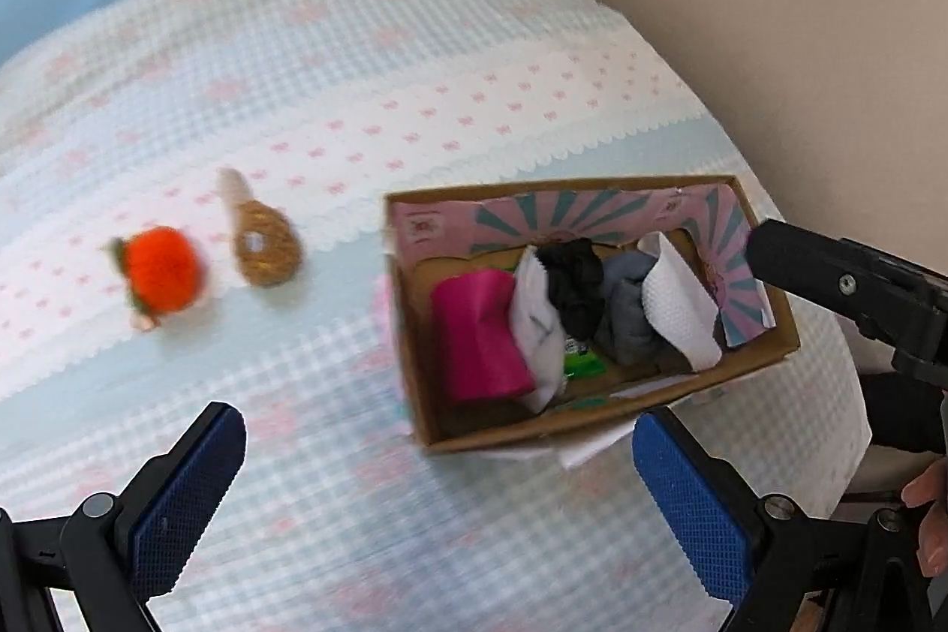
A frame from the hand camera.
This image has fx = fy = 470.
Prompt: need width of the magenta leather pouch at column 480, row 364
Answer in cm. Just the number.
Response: 5.4

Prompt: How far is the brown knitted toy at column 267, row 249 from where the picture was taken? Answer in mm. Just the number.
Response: 355

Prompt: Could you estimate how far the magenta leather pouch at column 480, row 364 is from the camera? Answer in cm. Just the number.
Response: 30.7

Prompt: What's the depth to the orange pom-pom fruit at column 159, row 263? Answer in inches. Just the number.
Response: 13.0

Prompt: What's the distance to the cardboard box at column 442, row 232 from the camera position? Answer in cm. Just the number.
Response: 35.4

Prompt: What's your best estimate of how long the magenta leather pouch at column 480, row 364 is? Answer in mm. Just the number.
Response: 88

